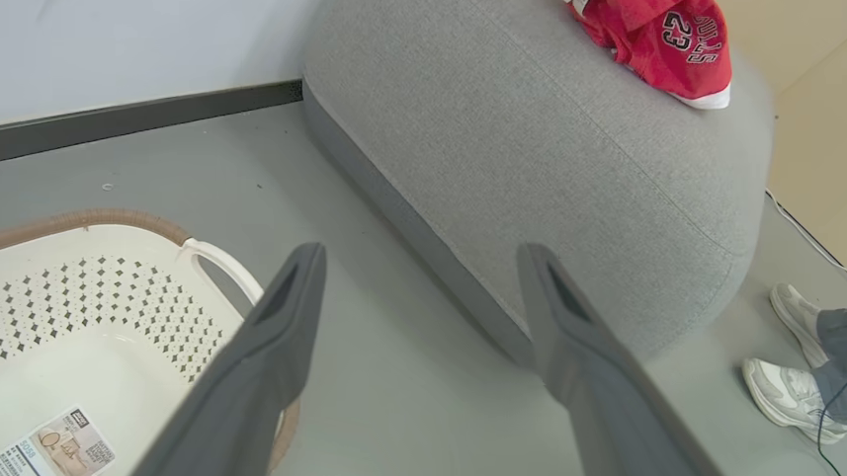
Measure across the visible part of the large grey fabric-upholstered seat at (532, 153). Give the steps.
Physical size ≈ 54.4 cm
Edges: (311, 24), (743, 277)
Size in the image = √((743 - 311)² + (277 - 24)²) = 501 px
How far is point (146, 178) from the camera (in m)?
0.533
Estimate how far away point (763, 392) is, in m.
0.868
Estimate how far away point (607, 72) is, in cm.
47.2
